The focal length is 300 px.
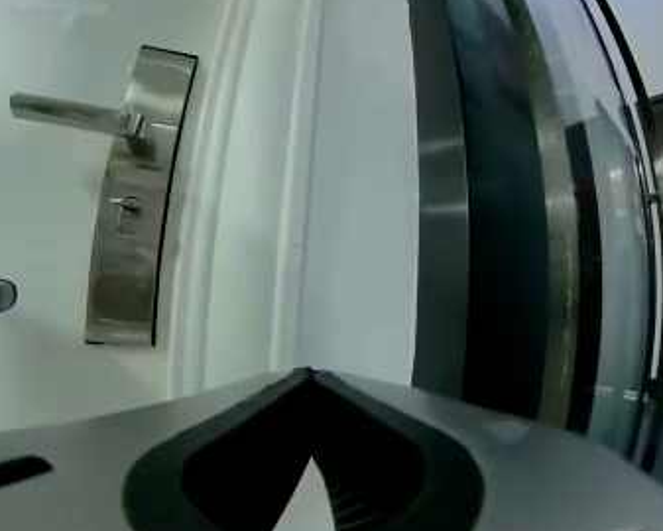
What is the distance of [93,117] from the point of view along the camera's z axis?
18.6 cm

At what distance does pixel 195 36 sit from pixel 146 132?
0.180 meters

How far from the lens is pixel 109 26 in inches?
9.09

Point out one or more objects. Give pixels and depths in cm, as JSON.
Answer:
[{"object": "keyhole", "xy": [130, 203], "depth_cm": 25.2}]

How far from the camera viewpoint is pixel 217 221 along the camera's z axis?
0.881ft

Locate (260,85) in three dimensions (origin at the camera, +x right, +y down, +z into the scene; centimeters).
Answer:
(-7.5, -19.3, 27.9)

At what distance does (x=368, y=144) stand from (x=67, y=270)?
37.3 cm

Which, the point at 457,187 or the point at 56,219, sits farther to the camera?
the point at 457,187

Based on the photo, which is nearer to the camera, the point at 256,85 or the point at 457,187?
the point at 256,85

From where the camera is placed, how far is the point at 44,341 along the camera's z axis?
21.8 cm

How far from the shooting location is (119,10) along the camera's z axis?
233mm

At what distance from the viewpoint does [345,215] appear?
34.3 centimetres

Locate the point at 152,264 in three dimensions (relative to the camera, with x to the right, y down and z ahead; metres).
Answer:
(-0.176, 0.002, 0.265)

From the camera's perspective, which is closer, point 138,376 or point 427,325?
point 138,376

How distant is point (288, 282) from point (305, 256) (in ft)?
0.142

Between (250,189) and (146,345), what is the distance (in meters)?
0.189

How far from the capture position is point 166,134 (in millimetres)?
266

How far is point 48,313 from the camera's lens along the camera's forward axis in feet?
0.727
